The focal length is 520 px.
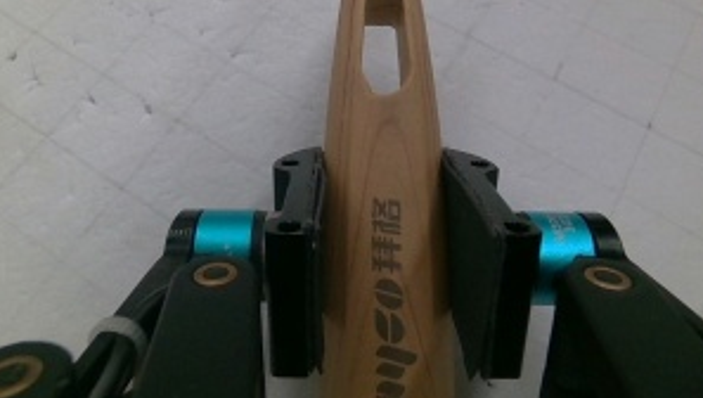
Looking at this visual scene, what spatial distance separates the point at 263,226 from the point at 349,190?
0.046 ft

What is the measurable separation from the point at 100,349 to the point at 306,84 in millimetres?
80

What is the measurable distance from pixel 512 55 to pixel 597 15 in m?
0.027

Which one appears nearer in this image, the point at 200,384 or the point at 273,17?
the point at 200,384

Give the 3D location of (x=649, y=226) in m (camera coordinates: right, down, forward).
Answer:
(0.066, 0.006, 0.116)

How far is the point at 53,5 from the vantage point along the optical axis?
0.130 metres

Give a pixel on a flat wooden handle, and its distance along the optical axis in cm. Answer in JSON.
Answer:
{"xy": [387, 122], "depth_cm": 8.1}

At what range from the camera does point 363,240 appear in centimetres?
7.7

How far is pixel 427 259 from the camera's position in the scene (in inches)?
3.03

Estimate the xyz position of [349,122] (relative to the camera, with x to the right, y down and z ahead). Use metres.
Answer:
(0.000, -0.012, 0.082)

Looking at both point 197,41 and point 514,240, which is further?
point 197,41

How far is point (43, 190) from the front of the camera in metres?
0.114

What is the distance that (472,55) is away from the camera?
129 millimetres

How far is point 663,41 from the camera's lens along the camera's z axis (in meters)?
0.132

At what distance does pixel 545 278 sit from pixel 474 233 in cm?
1.2

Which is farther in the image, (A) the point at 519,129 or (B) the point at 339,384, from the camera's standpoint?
(A) the point at 519,129

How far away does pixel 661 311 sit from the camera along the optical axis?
0.206 ft

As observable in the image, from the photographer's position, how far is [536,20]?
0.133 meters
